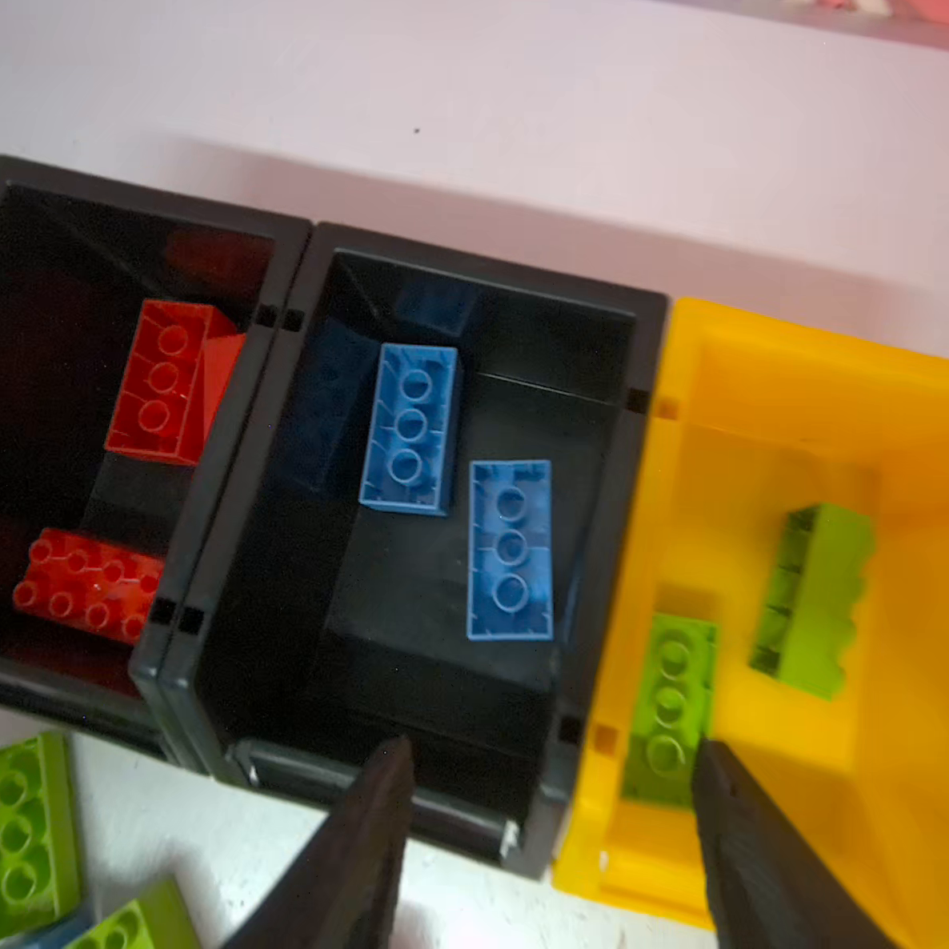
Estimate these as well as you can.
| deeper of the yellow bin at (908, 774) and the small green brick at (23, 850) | small green brick |
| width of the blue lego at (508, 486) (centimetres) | 3.2 |
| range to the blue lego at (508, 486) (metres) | 0.212 |
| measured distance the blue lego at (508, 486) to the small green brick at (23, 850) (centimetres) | 23.0 |
